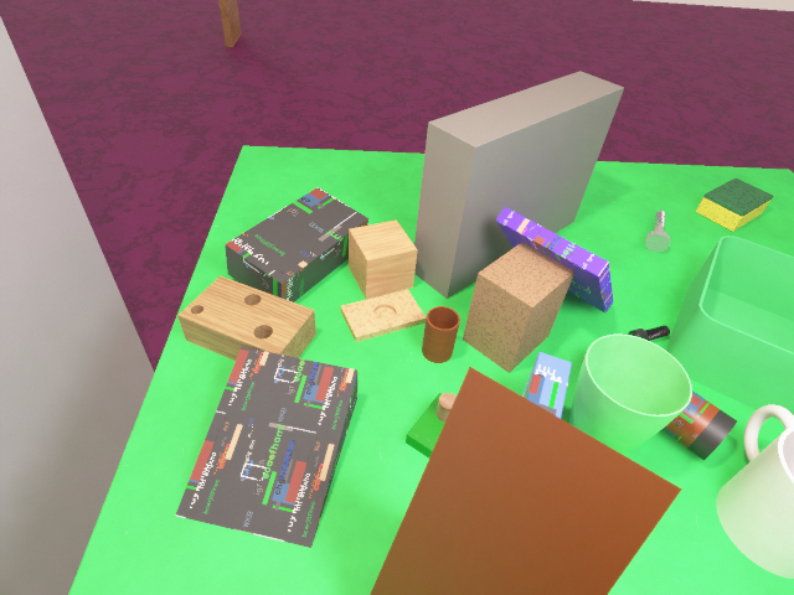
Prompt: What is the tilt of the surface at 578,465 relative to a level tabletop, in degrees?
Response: 65

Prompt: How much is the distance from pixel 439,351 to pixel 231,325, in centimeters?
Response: 20

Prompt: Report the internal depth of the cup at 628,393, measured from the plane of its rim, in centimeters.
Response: 9

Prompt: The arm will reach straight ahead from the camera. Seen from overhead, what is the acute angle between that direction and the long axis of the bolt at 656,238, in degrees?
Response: 21

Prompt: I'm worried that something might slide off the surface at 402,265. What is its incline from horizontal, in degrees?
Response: 90

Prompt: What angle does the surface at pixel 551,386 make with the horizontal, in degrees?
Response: 0

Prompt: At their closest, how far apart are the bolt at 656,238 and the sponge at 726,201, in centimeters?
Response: 7

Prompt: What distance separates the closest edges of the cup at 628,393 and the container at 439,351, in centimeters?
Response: 11

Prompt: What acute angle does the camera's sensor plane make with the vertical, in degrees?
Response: 44

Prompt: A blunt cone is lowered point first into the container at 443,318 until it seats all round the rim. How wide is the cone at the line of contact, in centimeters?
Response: 3

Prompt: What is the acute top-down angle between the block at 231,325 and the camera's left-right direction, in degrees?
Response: 23

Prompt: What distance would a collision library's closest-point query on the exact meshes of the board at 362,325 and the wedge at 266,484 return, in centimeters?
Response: 7

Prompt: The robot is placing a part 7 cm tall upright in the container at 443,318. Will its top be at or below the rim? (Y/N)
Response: N

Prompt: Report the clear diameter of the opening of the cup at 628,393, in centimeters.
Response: 8

